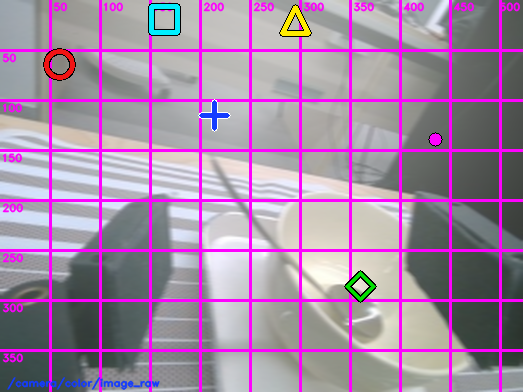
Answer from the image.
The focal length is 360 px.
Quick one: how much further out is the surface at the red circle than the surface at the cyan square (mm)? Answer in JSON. {"estimate_mm": 184}
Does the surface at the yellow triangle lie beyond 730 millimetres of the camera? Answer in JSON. {"estimate": true}
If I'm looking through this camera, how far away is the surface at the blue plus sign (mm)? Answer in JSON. {"estimate_mm": 1790}
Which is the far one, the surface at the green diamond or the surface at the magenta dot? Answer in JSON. {"estimate": "surface at the magenta dot"}
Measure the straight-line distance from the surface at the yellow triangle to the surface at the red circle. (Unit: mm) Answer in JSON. {"estimate_mm": 880}
